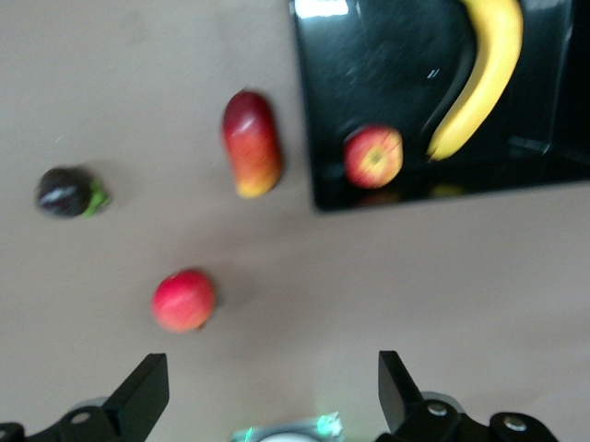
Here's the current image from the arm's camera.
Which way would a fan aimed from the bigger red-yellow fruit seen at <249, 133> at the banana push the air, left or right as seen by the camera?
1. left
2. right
2. right
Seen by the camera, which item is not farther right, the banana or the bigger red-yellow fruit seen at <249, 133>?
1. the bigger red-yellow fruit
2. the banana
1. the bigger red-yellow fruit
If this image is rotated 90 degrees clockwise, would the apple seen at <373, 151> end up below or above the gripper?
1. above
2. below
2. below
